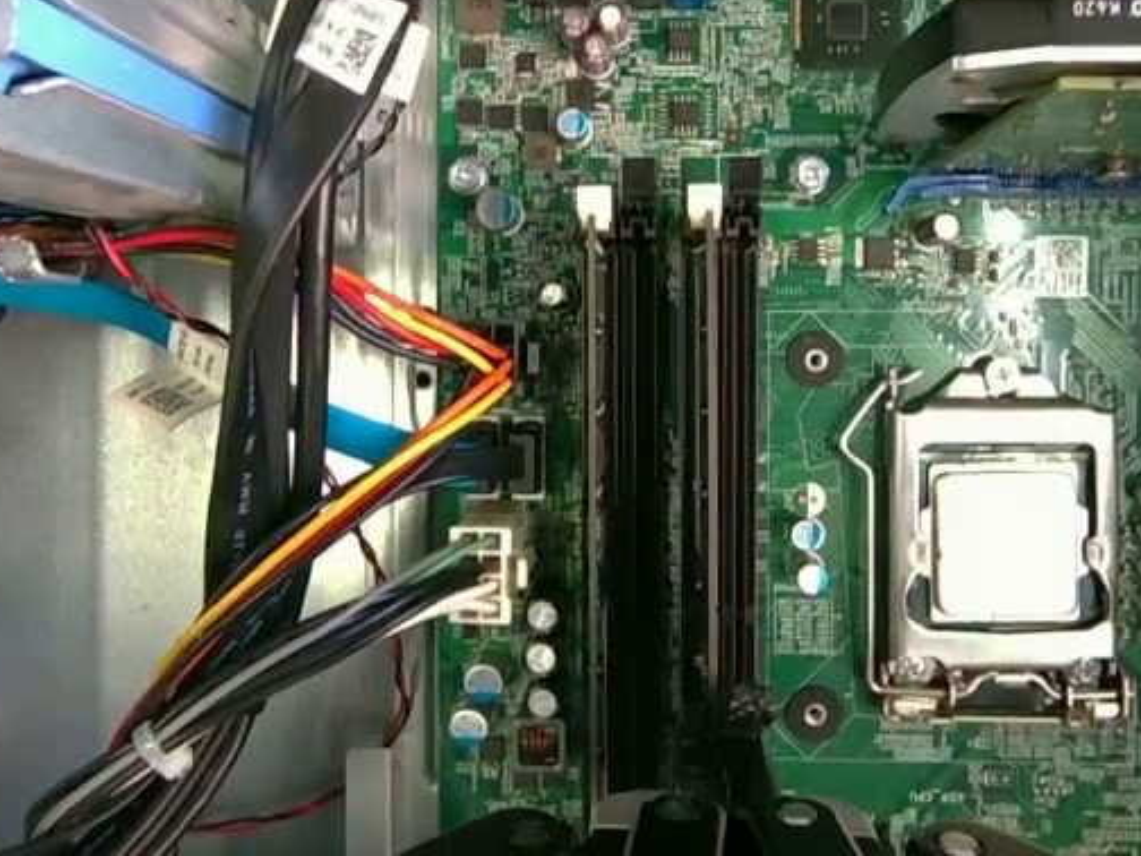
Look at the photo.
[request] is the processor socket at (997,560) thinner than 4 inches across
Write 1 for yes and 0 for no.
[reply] 1
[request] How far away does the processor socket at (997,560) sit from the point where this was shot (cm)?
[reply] 18.1
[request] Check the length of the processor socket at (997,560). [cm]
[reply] 7.2
